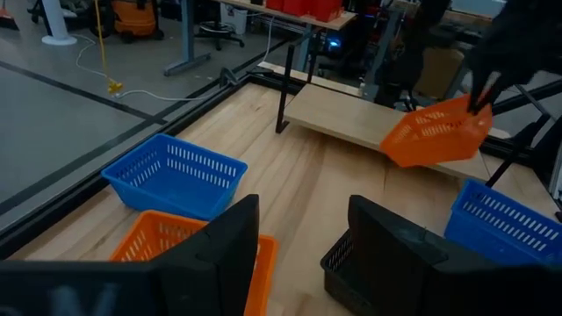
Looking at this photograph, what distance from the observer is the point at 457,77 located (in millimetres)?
2210

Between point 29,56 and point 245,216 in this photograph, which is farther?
point 29,56

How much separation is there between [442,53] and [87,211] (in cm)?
252.8

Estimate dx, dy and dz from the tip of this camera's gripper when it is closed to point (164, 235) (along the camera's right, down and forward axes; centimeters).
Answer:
(-14.6, 6.8, 21.6)

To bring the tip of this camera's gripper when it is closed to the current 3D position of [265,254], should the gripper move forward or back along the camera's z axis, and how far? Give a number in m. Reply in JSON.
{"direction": "forward", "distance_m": 0.204}

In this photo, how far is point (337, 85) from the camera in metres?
0.881

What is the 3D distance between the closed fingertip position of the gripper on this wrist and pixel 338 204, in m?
0.358

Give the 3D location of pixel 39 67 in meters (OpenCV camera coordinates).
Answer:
(-2.119, -0.811, 2.444)

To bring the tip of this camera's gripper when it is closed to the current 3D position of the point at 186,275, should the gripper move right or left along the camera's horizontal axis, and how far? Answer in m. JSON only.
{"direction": "left", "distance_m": 0.025}

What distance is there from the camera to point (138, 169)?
1.321 ft

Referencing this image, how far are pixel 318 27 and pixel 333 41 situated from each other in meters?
1.405

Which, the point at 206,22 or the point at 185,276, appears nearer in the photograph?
the point at 185,276

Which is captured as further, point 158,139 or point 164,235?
point 158,139

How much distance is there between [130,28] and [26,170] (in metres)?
2.371

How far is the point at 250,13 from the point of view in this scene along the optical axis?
4095 mm

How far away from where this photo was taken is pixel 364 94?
2.546 ft

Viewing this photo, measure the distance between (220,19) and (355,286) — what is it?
13.746 feet

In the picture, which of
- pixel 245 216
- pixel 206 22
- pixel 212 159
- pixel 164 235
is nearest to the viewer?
pixel 245 216

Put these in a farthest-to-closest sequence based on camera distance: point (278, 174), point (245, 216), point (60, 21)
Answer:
point (60, 21) → point (278, 174) → point (245, 216)

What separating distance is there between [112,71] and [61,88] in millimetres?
485

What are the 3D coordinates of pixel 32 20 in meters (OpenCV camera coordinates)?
(-2.915, -1.625, 3.276)

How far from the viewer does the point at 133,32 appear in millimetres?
3282

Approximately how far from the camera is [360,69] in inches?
136.96

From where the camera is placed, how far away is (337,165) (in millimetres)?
541

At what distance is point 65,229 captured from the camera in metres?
0.341

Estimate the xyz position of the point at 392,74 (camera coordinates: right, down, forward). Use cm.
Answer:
(24.5, -19.4, 63.6)

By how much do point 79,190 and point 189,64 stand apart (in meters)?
2.885
